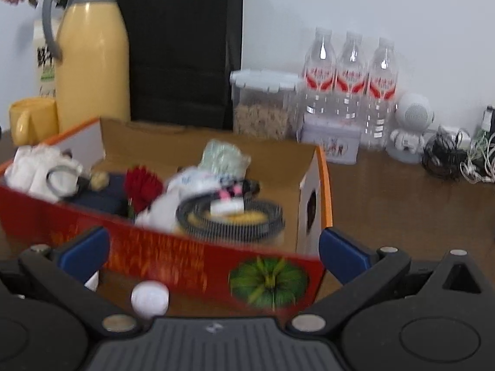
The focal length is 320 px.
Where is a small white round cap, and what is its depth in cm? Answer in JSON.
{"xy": [150, 299], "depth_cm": 23.5}
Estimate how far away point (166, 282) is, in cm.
25.0
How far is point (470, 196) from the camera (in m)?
0.427
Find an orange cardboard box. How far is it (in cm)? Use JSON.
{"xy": [171, 256], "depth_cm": 23.4}
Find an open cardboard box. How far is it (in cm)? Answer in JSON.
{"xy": [145, 251], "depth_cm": 23.9}
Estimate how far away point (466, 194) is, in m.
0.433
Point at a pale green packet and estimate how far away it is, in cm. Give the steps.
Pixel: (223, 158)
Edges: (203, 151), (247, 168)
Span in pixels = sqrt((247 - 203)^2 + (168 - 151)^2) = 47 px
Actual span ≈ 6.0 cm
Depth = focal length * actual span / span in pixels = 320 * 6.0 / 47 = 40.9 cm
